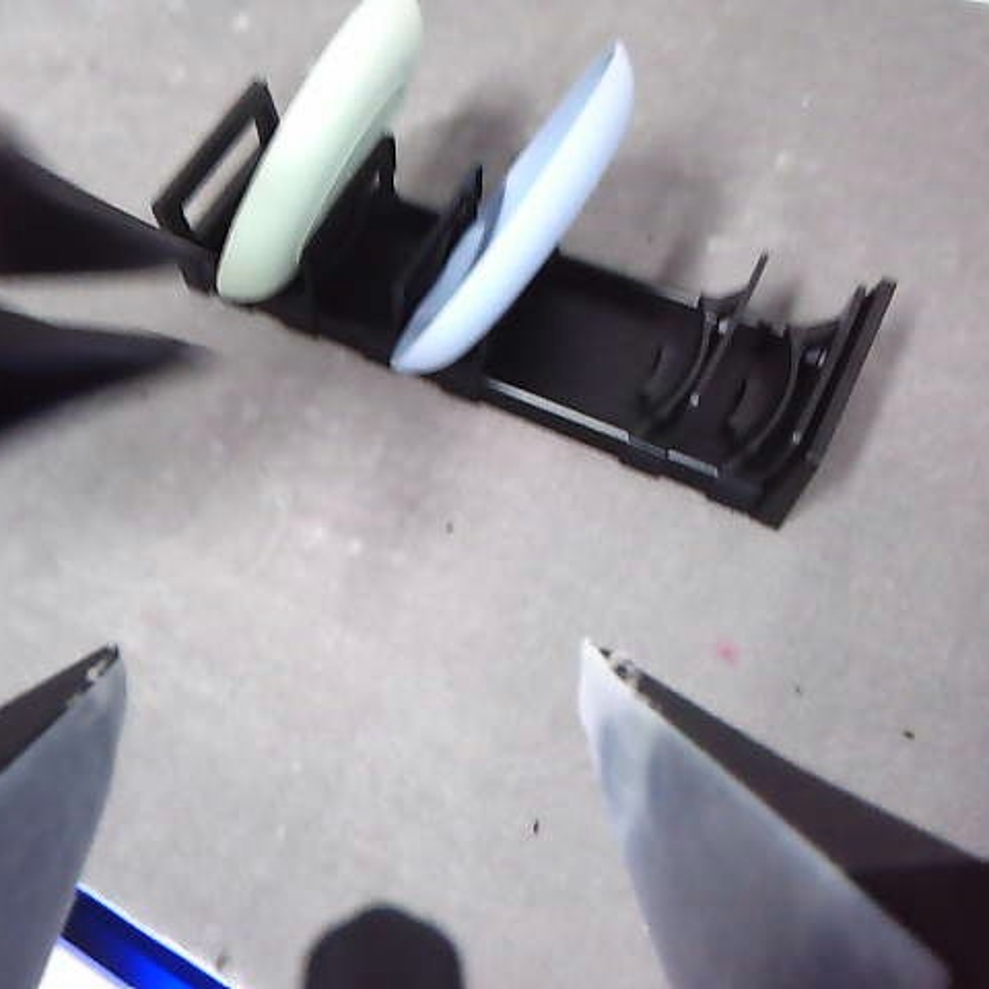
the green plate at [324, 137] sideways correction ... left 2.1 centimetres
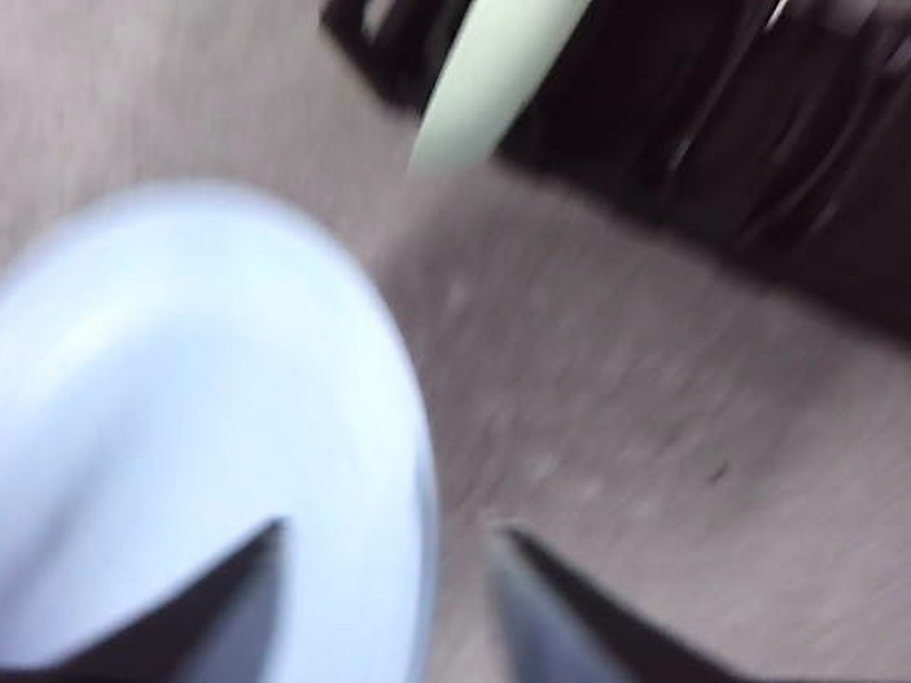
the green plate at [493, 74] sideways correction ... right 2.9 centimetres
